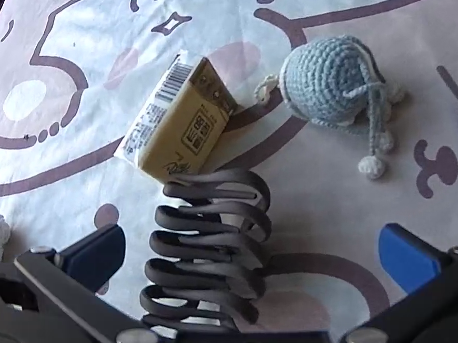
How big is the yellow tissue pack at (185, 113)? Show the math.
Actual size ≈ 7.7 cm
Endpoints: (148, 175), (214, 69)
Size in the image = √((214 - 148)² + (175 - 69)²) = 125 px
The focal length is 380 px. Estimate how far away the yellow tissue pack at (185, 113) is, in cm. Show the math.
Depth = focal length × actual size / size in the image = 380 × 7.7 / 125 = 23.4 cm
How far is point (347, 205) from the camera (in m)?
0.220
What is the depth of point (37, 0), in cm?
41.9
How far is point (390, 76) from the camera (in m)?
0.251
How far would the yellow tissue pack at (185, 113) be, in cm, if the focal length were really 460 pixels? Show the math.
Depth = focal length × actual size / size in the image = 460 × 7.7 / 125 = 28.3 cm
